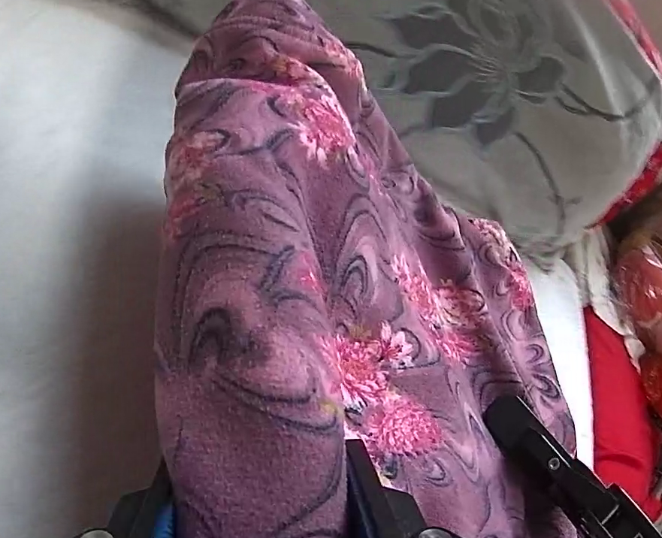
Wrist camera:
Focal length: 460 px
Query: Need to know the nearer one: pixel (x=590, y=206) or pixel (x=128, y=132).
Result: Pixel (x=128, y=132)
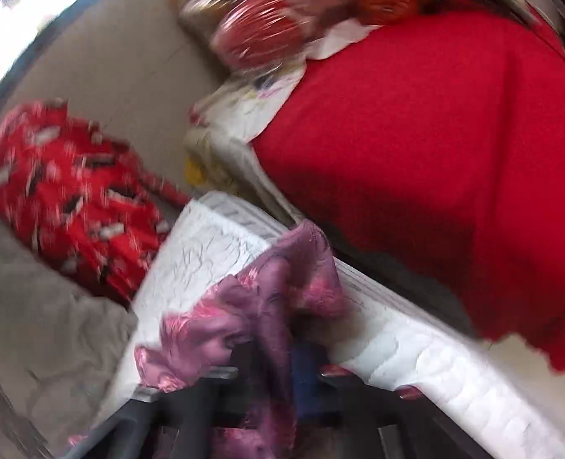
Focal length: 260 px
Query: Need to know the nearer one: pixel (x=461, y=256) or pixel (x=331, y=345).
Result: Pixel (x=331, y=345)
